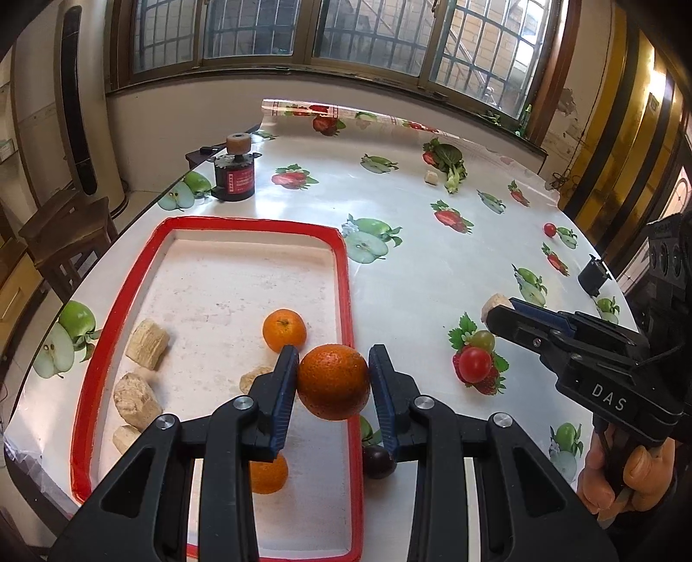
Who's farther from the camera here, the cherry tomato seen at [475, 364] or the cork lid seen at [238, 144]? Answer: cork lid
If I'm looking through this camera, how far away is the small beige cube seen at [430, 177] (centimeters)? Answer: 47.3
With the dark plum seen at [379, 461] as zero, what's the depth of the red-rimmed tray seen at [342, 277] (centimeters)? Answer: 10.4
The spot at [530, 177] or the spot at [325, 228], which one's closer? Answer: spot at [325, 228]
